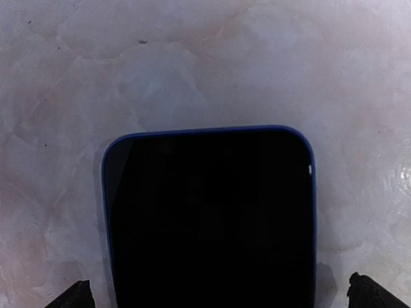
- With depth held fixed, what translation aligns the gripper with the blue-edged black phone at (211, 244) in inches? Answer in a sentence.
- Lining up the fingers on the blue-edged black phone at (211, 244) means moving them 0.1 inches to the left and 0.5 inches up.
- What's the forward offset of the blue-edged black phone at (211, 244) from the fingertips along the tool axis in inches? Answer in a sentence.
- The forward offset of the blue-edged black phone at (211, 244) from the gripper's fingertips along the approach axis is 0.6 inches.
